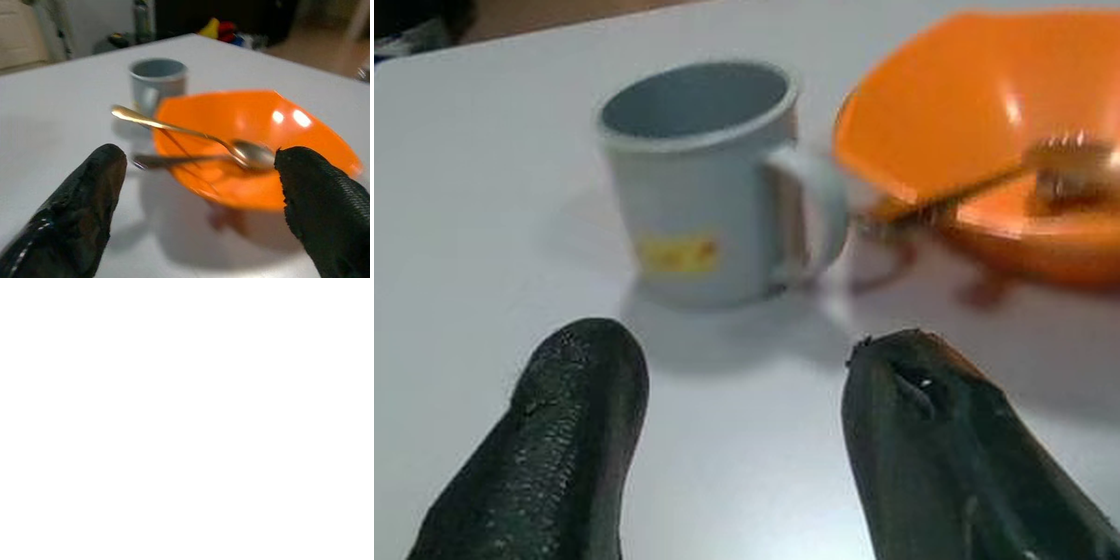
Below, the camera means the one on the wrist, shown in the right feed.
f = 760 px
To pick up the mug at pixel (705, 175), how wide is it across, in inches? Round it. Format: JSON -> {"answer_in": 3}
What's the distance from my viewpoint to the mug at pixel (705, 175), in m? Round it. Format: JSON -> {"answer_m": 0.28}
